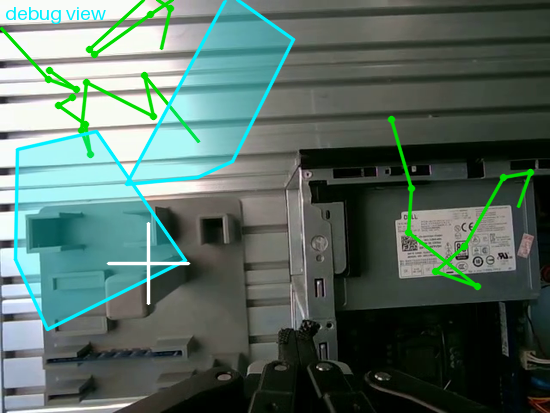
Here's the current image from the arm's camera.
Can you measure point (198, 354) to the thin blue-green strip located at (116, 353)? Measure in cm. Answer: 8.4 cm
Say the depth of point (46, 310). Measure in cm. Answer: 36.1 cm
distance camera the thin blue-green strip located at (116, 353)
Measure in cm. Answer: 35.3 cm
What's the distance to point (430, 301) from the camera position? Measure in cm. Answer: 21.7 cm
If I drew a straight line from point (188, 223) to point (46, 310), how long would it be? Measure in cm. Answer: 17.7 cm
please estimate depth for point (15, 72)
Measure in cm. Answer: 37.8 cm
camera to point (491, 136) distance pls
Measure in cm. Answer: 38.1 cm
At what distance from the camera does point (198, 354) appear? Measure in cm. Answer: 36.2 cm
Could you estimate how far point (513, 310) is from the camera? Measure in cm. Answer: 34.4 cm
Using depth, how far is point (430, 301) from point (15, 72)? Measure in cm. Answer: 47.3 cm
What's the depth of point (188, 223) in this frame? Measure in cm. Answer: 36.8 cm
